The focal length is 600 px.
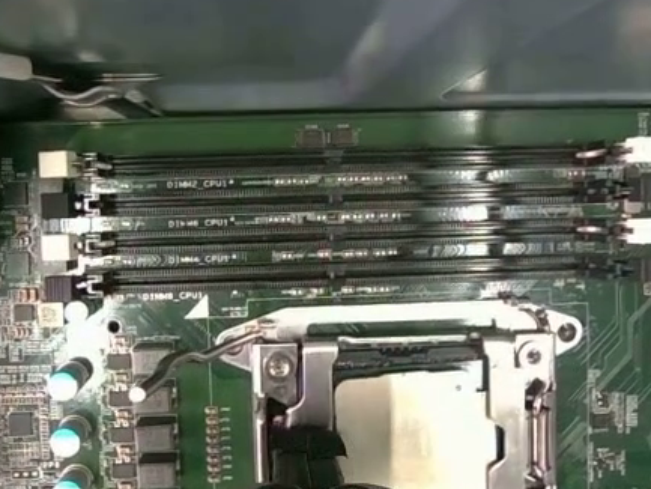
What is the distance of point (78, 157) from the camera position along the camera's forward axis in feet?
0.47

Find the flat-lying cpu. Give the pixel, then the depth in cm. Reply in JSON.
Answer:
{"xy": [414, 417], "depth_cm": 16.5}

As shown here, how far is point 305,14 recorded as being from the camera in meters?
0.09

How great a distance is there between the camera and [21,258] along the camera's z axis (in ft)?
0.51

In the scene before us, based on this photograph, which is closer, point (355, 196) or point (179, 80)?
point (179, 80)

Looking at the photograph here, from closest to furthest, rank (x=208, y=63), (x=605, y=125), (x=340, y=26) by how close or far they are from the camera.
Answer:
(x=340, y=26)
(x=208, y=63)
(x=605, y=125)

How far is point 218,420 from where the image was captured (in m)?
0.17

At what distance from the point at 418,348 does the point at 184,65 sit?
0.10m

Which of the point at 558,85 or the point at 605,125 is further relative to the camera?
the point at 605,125

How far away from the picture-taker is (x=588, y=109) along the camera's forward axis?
6.78 inches

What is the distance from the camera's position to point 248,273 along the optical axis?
0.537ft

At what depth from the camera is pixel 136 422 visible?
0.521 ft

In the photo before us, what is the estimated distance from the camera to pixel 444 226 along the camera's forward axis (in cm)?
16.9

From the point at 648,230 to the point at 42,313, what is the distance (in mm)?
161

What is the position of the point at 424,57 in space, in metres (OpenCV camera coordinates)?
(0.019, -0.037, 0.118)

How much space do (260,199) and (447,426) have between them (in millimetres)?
80

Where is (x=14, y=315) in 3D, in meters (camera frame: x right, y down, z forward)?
(-0.085, 0.020, 0.156)

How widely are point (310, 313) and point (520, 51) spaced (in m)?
0.09
